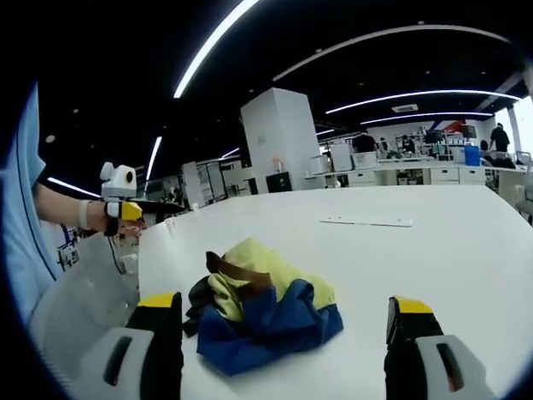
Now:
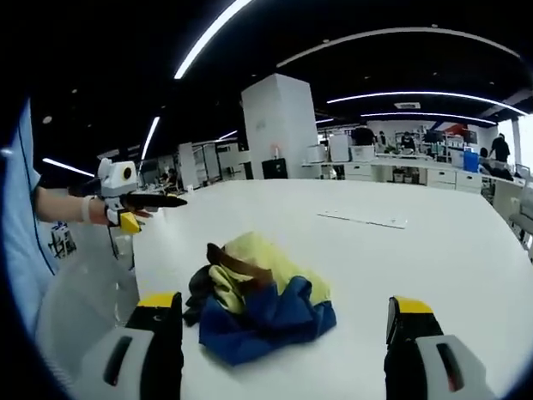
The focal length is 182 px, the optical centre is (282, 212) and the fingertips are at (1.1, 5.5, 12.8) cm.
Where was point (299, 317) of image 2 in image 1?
[300, 320]
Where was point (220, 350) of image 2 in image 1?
[217, 360]
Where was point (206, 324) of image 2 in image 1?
[204, 334]
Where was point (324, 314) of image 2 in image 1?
[330, 318]
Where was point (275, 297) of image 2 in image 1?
[274, 302]
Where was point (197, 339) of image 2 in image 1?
[196, 348]
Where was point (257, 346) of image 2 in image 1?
[255, 353]
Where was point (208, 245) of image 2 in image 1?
[207, 253]
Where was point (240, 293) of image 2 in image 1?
[238, 300]
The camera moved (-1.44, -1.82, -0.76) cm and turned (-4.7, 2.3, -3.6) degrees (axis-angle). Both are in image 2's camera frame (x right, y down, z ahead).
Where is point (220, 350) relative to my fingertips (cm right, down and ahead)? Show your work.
Match in image 1: (217, 360)
Lens distortion: too large to triangulate
Depth ≈ 15.8 cm
Right of the camera ≈ -7.3 cm
Down from the camera ≈ 16.2 cm
From the fingertips = (right, down, depth) - fingertips = (-7.3, 16.2, 15.8) - (1.1, 5.5, 12.8) = (-8.4, 10.7, 3.0) cm
Would closing now pinch that exact spot? no
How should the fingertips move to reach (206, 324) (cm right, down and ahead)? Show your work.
Match in image 1: (204, 334)
Lens distortion: too large to triangulate
Depth ≈ 19.7 cm
Right of the camera ≈ -10.4 cm
Down from the camera ≈ 15.3 cm
From the fingertips = (right, down, depth) - fingertips = (-10.4, 15.3, 19.7) - (1.1, 5.5, 12.8) = (-11.5, 9.8, 6.9) cm
Would closing now pinch that exact spot? no
